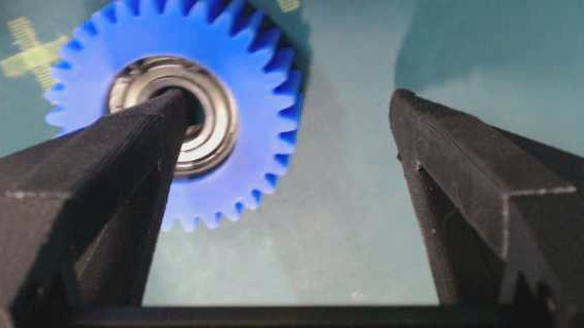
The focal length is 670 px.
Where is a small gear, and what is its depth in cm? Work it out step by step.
Pixel: (163, 36)
Edge pixels: (97, 12), (275, 180)
Apparent size = √((275 − 97)² + (180 − 12)²) = 245 px
Actual size ≈ 5.9 cm
Distance = focal length × actual size / apparent size = 670 × 5.9 / 245 = 16.1 cm
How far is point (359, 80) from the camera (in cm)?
17.1
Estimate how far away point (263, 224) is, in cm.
19.0
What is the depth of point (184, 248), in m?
0.196
